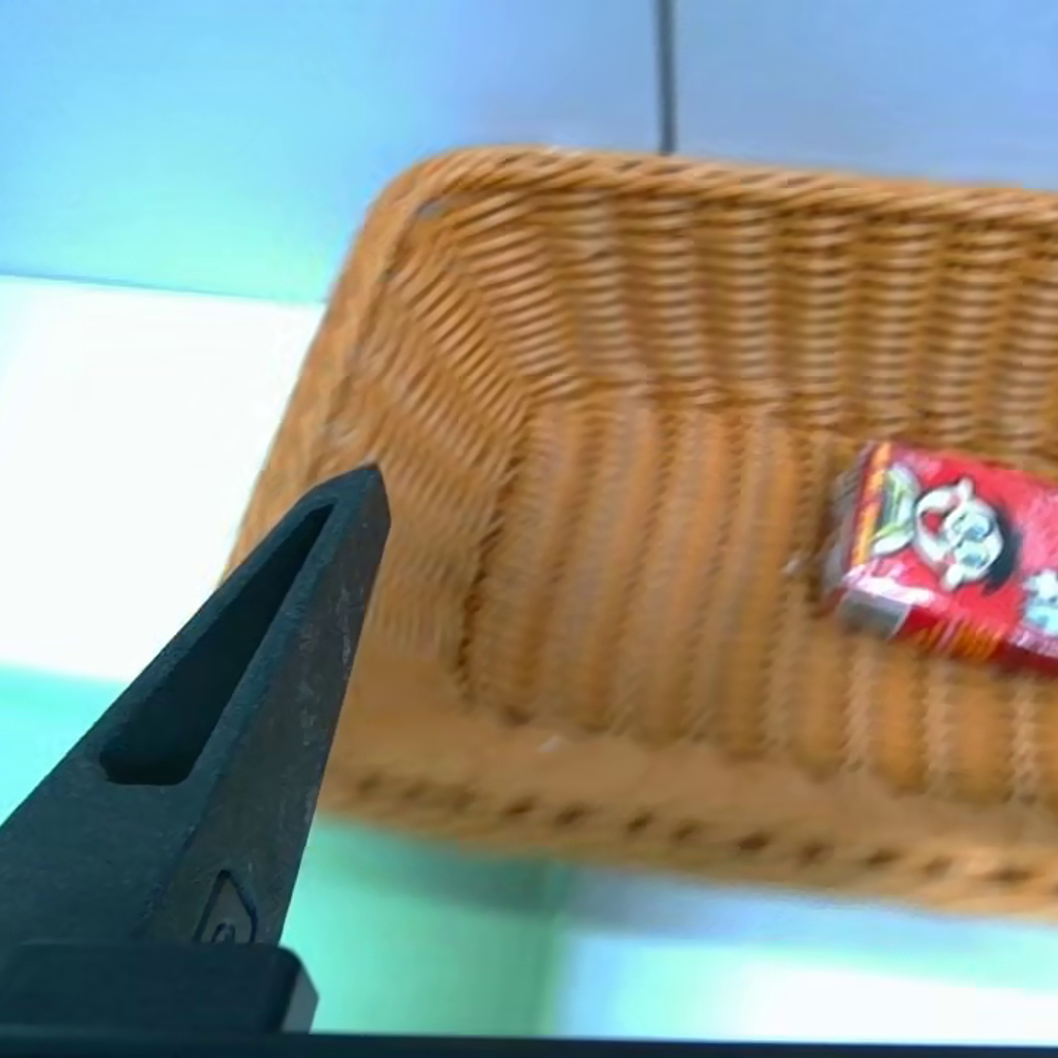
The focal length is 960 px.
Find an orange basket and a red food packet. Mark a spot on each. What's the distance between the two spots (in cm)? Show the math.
Orange basket: pixel (629, 332), depth ≈ 32.6 cm
Red food packet: pixel (963, 570), depth ≈ 26.9 cm
Offset across the image ≈ 12.4 cm
Depth offset = 32.6 - 26.9 = 5.7 cm
Distance = √(offset across the image² + depth offset²) = √(12.4² + 5.7²) = 13.6 cm
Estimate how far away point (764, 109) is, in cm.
27.2
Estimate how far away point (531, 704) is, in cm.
29.5
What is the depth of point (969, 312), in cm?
29.7
